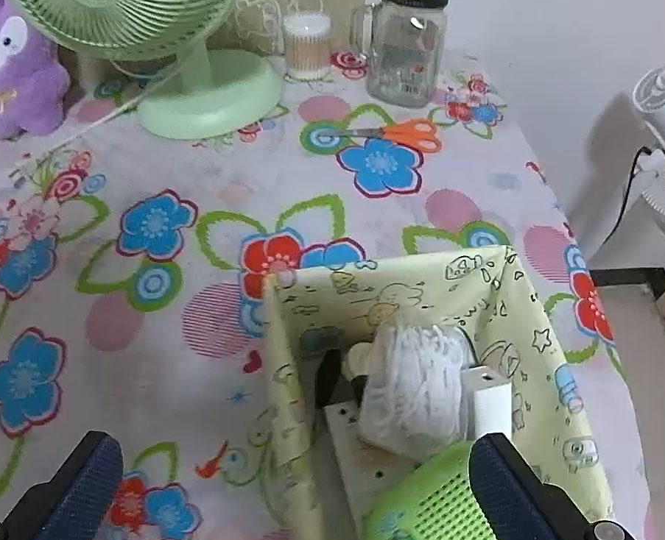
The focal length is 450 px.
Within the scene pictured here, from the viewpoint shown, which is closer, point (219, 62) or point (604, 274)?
point (219, 62)

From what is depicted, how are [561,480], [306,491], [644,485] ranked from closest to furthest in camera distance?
[306,491]
[561,480]
[644,485]

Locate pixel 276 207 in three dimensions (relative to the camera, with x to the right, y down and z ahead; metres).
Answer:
(-0.050, -0.057, 0.404)

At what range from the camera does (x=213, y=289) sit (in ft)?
1.164

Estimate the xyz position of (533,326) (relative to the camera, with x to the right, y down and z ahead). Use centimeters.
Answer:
(11.5, 3.0, 23.9)

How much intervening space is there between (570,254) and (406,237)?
16.2 cm

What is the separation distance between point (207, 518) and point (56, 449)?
0.130 metres

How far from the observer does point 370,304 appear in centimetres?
27.4

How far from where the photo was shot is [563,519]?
0.075m

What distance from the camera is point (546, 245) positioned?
0.390 metres

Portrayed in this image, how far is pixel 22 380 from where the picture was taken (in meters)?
0.302

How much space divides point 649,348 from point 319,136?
4.065ft

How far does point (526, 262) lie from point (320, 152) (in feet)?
0.733

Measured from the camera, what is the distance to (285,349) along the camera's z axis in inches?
8.92

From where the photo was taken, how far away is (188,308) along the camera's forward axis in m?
0.344

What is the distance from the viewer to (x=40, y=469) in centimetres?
26.3

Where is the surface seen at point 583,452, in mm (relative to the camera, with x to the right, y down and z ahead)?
(131, 89, 194)

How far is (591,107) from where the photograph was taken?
26.50 inches

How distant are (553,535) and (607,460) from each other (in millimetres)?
283

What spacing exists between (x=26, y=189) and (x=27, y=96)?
0.408 ft

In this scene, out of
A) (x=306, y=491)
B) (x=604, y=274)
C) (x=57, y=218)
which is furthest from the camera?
(x=604, y=274)

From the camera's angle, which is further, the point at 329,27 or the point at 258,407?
the point at 329,27

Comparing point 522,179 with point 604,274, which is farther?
point 604,274
